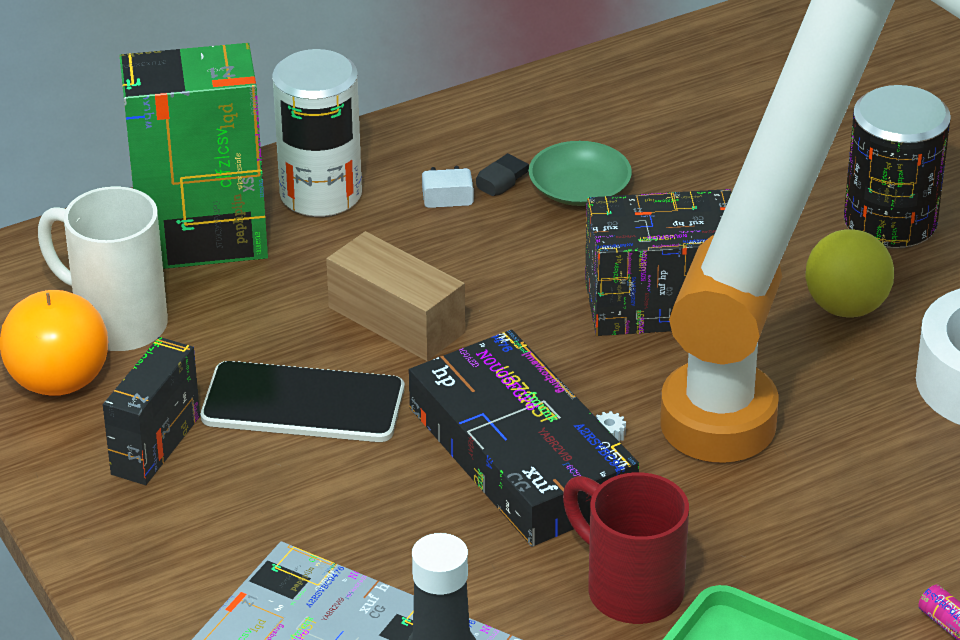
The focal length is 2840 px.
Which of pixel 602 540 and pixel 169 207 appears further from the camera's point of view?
pixel 169 207

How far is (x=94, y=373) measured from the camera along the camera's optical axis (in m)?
2.08

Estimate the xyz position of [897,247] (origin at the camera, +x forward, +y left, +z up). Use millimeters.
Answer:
(2225, -327, 57)

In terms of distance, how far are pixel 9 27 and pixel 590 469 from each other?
80.88 inches

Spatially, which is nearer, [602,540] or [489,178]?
[602,540]

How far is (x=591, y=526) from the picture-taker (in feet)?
6.21

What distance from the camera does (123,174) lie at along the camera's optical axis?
357.6 centimetres

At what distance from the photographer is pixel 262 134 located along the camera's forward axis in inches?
143.37

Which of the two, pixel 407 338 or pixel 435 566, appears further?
pixel 407 338

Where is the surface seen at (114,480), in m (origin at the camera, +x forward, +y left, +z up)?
(2.027, 0.261, -0.114)

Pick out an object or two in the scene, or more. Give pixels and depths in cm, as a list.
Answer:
- box [516,431]: 200.6 cm
- plug [447,187]: 226.3 cm

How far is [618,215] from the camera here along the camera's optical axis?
6.996ft

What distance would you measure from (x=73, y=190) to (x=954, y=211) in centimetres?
156.1

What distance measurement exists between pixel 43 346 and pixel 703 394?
1.561ft

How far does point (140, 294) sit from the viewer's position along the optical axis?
6.930 ft

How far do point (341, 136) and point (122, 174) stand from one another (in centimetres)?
140.0

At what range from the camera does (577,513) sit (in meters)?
1.95

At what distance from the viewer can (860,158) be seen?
219.2cm
